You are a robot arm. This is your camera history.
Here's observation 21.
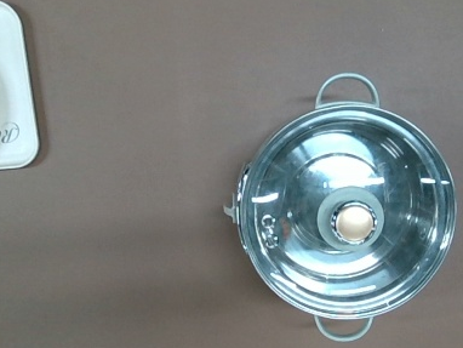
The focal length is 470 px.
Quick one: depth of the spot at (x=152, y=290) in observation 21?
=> ~26.5 in.
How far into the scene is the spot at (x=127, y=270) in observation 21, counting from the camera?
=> ~26.6 in.
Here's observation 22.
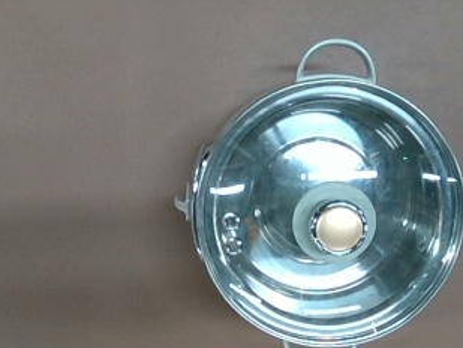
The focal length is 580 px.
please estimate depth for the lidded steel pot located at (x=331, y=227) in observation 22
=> ~18.4 in.
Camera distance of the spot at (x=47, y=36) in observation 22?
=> ~24.9 in.
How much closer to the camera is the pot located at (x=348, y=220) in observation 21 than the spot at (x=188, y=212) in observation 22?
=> 3.6 in.
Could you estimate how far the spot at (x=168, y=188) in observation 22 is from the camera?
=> ~25.3 in.
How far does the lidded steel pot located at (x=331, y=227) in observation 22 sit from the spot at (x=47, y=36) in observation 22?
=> ~14.7 in.
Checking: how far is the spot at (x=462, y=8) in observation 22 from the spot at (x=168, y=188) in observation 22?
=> ~14.6 in.
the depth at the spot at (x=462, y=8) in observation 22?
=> ~24.2 in.
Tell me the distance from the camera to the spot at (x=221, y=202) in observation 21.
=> ~25.8 in.
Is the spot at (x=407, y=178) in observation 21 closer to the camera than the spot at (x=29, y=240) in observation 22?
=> Yes.
